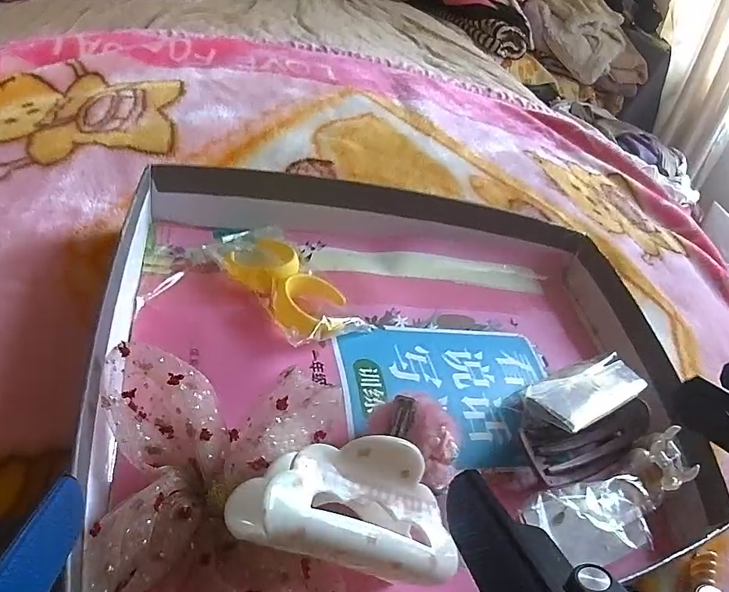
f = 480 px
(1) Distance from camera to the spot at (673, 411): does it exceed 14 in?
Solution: no
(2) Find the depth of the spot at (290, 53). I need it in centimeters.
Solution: 57.1 cm
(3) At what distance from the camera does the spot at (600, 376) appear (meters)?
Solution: 0.236 m
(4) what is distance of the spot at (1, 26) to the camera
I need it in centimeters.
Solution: 57.6 cm
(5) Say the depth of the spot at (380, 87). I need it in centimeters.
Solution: 56.1 cm
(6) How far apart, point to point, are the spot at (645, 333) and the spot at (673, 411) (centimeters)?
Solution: 5.5 cm
